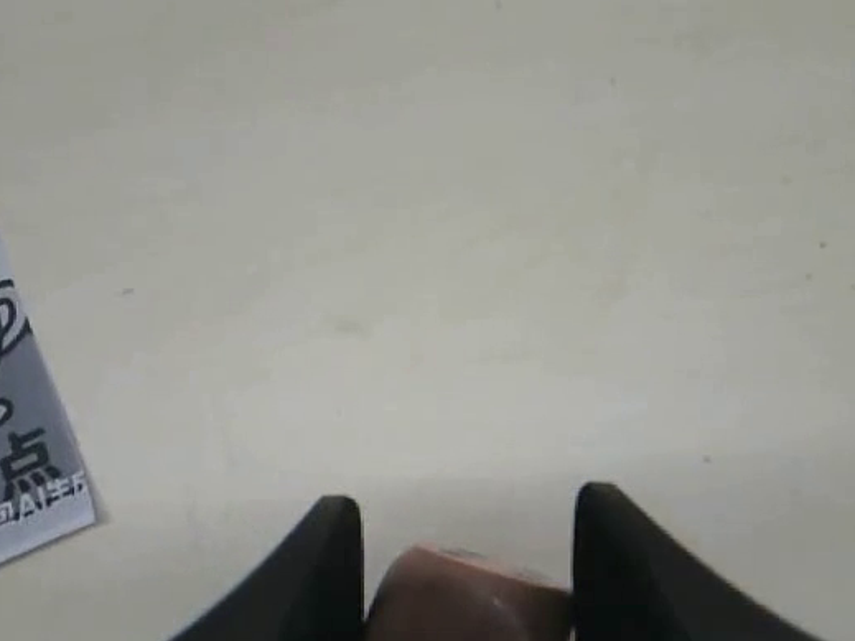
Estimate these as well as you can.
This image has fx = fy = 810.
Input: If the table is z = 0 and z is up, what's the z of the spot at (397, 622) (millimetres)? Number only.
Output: 103
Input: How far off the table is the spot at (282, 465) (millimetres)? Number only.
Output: 0
